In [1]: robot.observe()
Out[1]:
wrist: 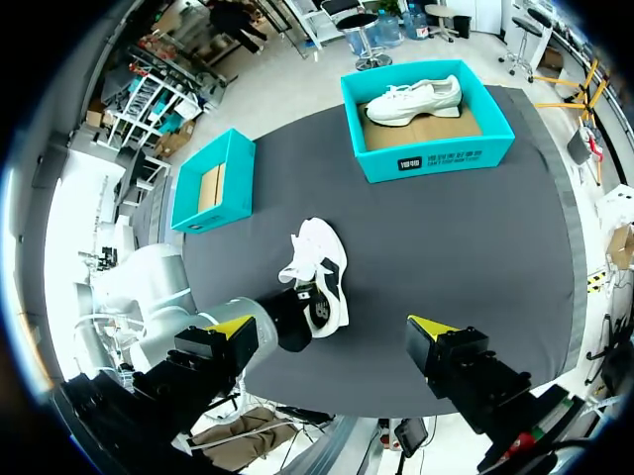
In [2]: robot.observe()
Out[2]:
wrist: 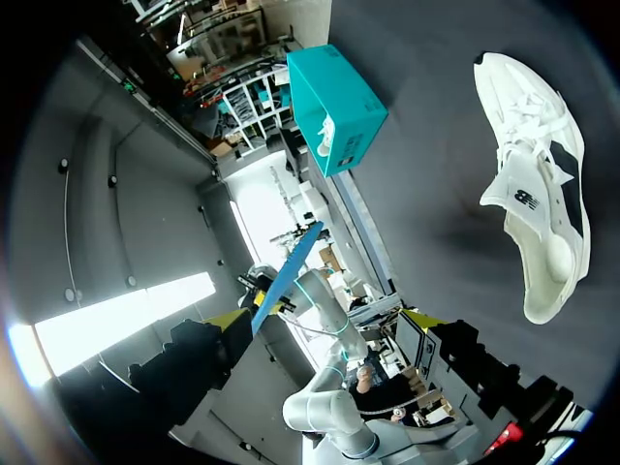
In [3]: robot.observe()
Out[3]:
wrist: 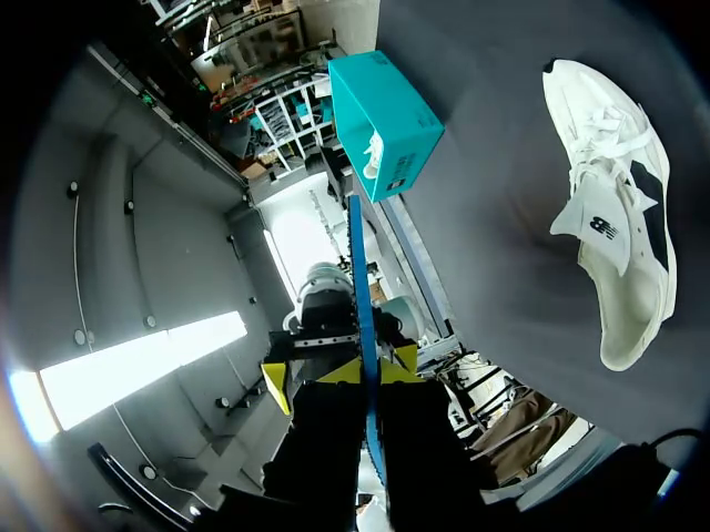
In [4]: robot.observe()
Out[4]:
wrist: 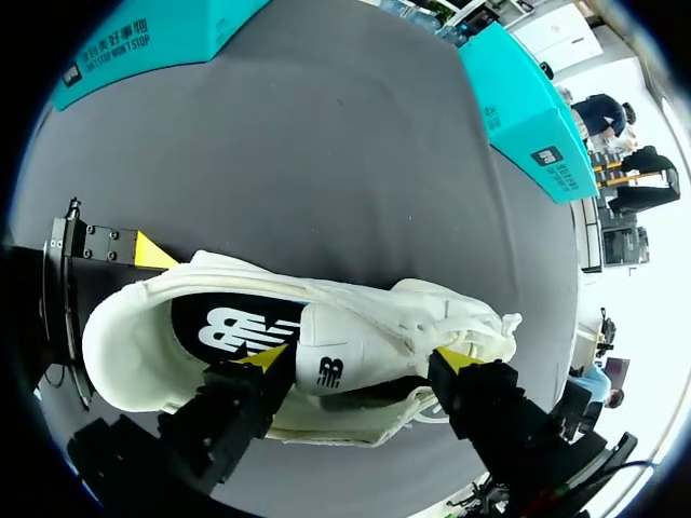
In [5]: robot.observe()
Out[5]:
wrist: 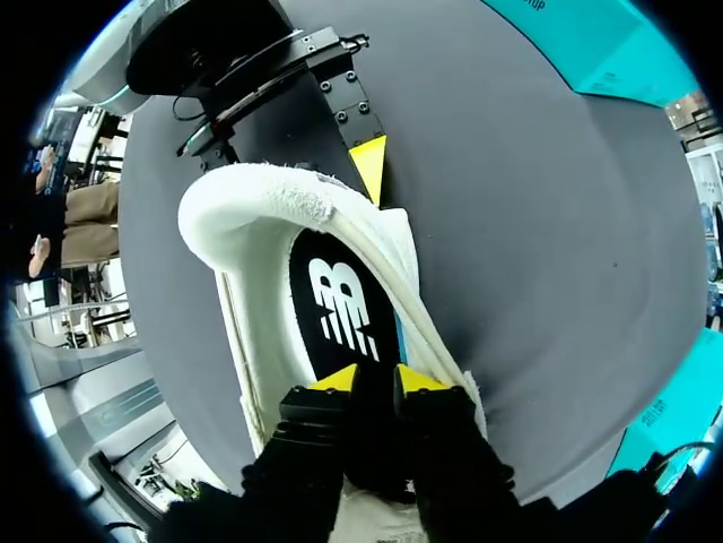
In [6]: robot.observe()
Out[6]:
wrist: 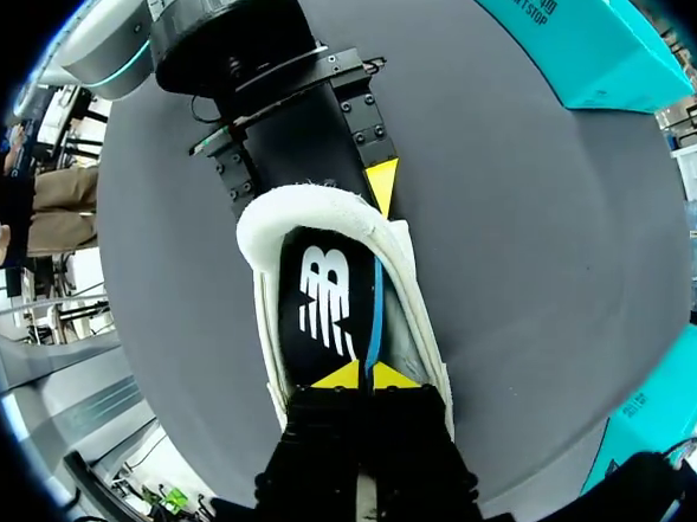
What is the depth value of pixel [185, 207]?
212 mm

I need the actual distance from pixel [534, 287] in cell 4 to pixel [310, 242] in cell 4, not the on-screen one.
388 mm

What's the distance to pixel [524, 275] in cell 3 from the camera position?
373 mm

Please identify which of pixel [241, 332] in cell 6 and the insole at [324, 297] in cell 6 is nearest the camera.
the insole at [324, 297] in cell 6

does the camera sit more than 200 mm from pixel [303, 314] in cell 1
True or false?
true

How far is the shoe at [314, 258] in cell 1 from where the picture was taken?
485 mm

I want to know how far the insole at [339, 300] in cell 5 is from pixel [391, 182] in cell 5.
85 mm

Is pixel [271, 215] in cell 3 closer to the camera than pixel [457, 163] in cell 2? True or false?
false

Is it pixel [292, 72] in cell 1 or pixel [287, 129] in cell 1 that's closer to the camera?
pixel [287, 129] in cell 1

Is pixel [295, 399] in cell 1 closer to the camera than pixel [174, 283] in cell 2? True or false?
true

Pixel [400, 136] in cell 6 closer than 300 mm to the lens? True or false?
true

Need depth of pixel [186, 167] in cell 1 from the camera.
730 mm

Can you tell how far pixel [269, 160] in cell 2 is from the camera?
4853 mm

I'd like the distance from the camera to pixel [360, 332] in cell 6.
111 mm

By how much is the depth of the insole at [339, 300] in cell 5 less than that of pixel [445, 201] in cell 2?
247 mm

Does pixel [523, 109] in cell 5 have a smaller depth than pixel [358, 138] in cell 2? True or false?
true

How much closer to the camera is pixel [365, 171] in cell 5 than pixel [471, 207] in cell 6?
55 mm

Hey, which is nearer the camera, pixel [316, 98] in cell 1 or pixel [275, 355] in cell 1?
pixel [275, 355] in cell 1

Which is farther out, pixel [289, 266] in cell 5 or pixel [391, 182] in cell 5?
pixel [391, 182] in cell 5

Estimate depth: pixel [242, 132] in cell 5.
161 mm

